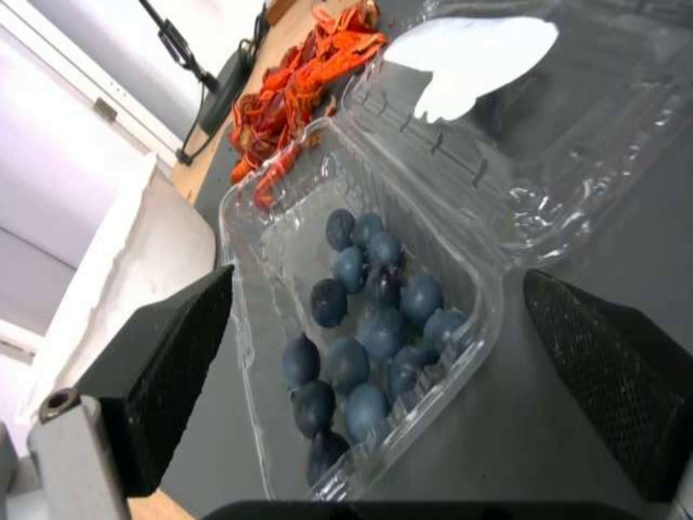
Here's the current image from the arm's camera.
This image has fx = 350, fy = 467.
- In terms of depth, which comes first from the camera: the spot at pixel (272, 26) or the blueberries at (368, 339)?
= blueberries at (368, 339)
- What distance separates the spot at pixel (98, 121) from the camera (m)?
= 0.820
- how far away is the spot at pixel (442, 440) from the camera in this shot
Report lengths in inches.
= 5.5
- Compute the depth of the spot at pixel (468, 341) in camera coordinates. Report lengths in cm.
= 13.7
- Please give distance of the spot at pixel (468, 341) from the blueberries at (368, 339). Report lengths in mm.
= 41
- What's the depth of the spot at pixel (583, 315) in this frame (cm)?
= 8.9
